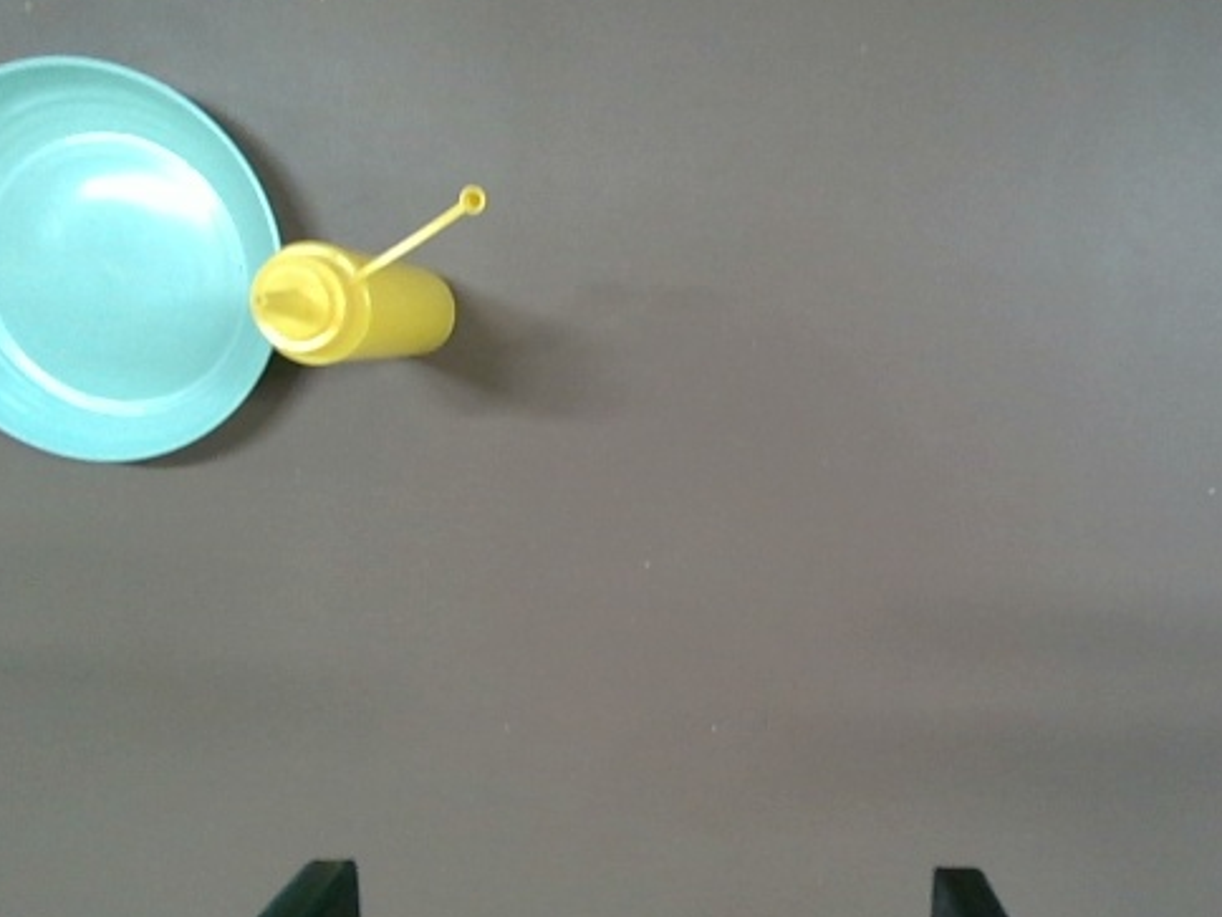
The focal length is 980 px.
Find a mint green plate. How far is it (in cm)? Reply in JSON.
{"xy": [82, 253], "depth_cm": 51.1}
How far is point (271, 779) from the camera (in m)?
0.578
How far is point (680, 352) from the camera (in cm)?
53.0
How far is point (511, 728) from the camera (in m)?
0.573
